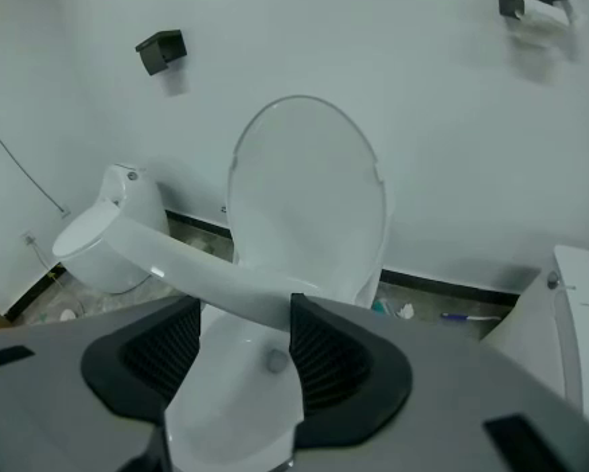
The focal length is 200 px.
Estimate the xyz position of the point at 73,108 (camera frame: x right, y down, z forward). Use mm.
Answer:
(-1428, -802, 659)

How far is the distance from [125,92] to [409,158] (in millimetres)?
1292

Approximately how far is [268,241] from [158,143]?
2.905ft

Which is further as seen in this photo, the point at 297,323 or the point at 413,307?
the point at 413,307

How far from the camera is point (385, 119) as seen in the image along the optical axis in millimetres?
486

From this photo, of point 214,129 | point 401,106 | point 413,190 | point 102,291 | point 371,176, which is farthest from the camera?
point 102,291

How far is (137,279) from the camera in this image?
3.002ft

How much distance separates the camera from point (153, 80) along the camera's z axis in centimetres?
56.6

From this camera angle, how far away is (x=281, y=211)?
0.425m

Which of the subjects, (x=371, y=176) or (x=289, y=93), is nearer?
(x=371, y=176)

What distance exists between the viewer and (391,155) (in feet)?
1.817

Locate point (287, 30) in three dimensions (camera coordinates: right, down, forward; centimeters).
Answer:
(1.4, -53.2, 37.6)

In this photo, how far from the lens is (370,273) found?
0.416 meters

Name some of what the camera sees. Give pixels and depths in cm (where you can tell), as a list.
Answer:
- seat (205, 273)
- lid (304, 187): 37.5 cm
- bowl (230, 389)

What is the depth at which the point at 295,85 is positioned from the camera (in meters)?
0.487

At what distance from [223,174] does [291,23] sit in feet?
2.103

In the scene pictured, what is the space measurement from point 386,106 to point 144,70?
0.965 m

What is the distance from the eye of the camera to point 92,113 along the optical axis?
31.24 inches
